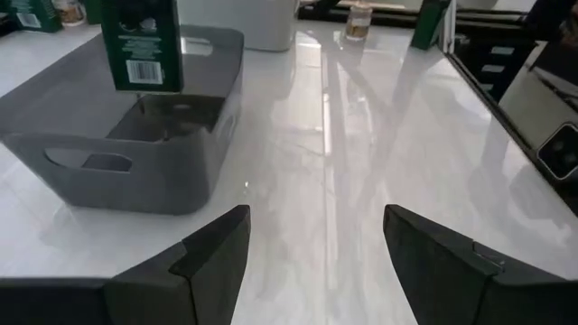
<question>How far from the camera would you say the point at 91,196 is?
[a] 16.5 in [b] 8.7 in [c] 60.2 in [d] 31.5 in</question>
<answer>b</answer>
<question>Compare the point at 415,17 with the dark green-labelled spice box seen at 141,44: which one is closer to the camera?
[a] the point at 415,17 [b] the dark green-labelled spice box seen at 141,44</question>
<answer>b</answer>
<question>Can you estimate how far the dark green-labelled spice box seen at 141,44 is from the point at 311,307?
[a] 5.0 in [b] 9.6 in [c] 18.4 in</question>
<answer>b</answer>
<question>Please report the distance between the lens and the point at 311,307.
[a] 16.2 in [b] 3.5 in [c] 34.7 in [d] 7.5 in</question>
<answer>d</answer>
